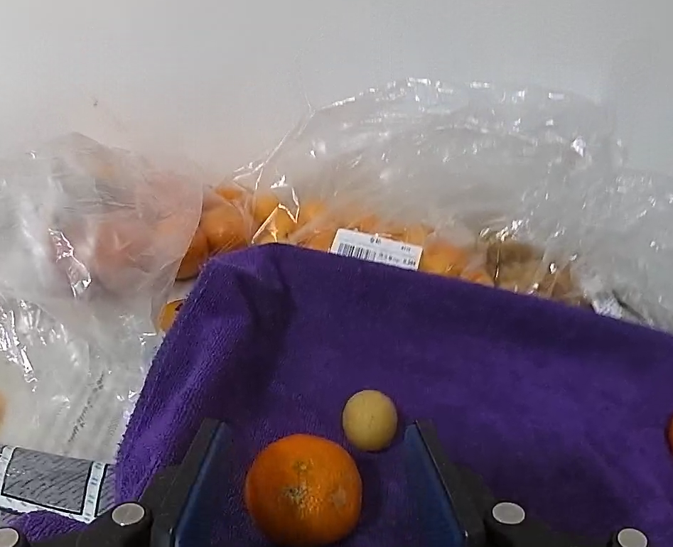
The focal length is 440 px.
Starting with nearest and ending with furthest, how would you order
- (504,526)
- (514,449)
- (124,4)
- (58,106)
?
(504,526), (514,449), (124,4), (58,106)

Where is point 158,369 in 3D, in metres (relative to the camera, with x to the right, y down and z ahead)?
(-0.068, 0.035, 0.154)

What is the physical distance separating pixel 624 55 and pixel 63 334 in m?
0.476

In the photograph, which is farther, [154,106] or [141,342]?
[154,106]

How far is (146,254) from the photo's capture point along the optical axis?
0.216 meters

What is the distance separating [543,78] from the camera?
1.048ft

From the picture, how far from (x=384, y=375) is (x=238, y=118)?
239 mm

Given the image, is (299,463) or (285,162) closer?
(299,463)

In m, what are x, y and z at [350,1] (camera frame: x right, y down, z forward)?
(0.013, -0.214, 0.294)

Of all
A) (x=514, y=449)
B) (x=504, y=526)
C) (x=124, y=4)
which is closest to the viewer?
(x=504, y=526)

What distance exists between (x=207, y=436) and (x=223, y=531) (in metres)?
0.052

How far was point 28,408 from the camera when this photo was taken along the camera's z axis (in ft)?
0.513

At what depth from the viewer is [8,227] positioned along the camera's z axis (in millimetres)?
190

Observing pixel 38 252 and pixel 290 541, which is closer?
pixel 290 541

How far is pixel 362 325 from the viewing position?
0.238 metres

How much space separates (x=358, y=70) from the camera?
0.321 metres

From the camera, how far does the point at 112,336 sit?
0.608ft

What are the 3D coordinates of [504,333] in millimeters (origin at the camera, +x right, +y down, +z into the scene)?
(100, 34, 245)

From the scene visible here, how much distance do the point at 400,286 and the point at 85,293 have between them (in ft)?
0.553

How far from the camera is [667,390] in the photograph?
230 mm

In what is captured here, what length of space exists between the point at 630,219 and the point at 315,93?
0.276 metres

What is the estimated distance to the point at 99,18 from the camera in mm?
285

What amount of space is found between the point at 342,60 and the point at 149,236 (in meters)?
0.204
